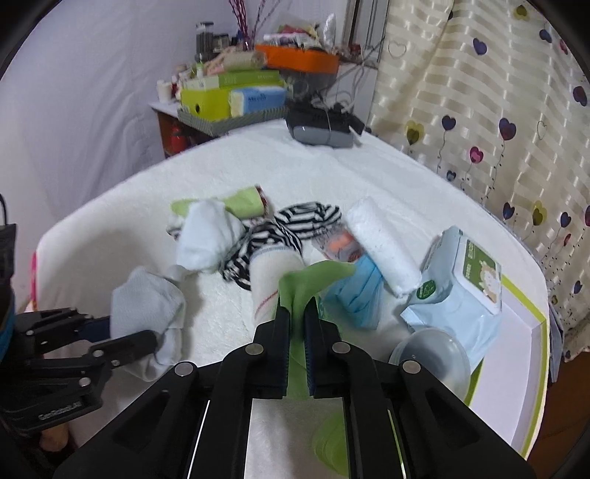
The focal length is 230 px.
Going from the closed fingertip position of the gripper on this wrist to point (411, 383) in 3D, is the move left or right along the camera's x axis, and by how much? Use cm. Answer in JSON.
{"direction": "right", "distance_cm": 3.7}

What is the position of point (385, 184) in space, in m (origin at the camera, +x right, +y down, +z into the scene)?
(0.157, -0.106, 0.356)

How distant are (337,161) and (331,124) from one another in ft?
0.291

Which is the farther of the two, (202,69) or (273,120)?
(202,69)

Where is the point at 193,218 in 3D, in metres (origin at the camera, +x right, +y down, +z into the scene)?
(-0.084, -0.024, 0.177)

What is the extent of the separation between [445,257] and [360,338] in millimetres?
117

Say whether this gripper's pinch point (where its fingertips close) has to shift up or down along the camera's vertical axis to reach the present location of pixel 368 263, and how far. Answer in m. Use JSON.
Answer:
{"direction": "up", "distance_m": 0.021}

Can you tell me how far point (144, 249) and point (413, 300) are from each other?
292mm

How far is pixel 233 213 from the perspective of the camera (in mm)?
230

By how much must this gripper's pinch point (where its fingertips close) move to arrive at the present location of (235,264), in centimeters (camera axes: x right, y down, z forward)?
(-5.4, -2.1, 7.1)

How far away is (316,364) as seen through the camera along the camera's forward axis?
0.073 m

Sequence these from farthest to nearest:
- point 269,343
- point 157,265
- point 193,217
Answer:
point 157,265 > point 193,217 > point 269,343

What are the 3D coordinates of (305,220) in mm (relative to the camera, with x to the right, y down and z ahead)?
(13, -28, 237)

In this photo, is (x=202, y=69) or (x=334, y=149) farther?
(x=202, y=69)

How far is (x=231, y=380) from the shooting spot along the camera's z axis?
6.1cm

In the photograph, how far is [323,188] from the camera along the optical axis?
0.324m

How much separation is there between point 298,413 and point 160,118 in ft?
3.961

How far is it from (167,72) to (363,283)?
1.167 metres

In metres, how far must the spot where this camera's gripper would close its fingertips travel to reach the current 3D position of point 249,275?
0.079

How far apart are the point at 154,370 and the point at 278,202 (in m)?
0.239

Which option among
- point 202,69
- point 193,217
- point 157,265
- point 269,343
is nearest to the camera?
point 269,343

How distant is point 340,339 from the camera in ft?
0.284

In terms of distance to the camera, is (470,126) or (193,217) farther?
(470,126)

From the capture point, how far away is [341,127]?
0.405 meters

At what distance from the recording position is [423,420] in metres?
0.040

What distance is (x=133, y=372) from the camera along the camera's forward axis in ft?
0.391

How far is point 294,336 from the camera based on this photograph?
0.355 feet
